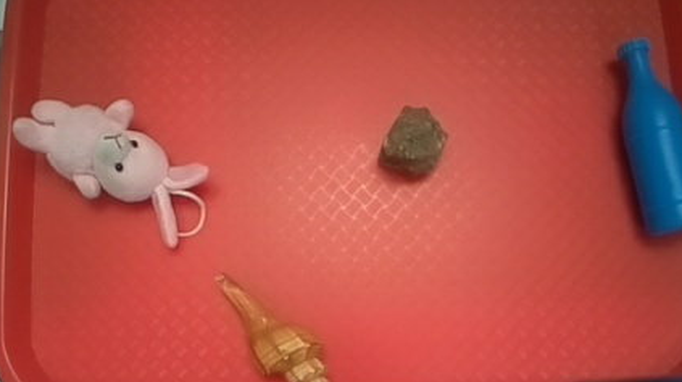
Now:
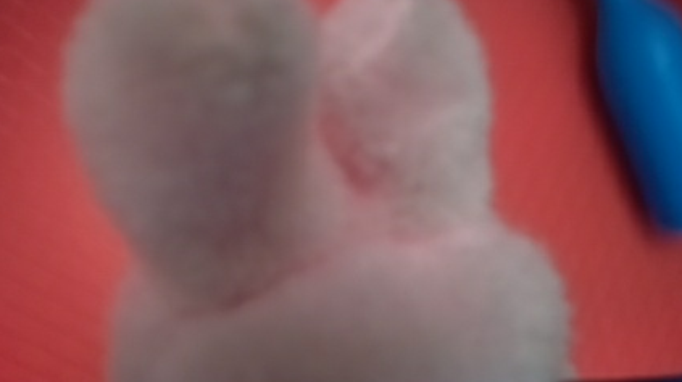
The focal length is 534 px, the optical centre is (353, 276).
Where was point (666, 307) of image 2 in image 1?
[648, 290]
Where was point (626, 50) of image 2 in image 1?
[641, 115]
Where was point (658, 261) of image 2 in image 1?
[647, 258]
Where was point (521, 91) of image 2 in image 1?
[570, 129]
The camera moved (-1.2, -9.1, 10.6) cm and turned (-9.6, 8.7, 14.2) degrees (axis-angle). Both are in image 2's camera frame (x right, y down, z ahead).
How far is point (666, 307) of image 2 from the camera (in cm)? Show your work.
In image 1: (648, 290)
Lens distortion: too large to triangulate
Depth ≈ 20.6 cm
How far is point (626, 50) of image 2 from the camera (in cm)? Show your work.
In image 1: (641, 115)
Lens distortion: too large to triangulate
Depth ≈ 18.3 cm
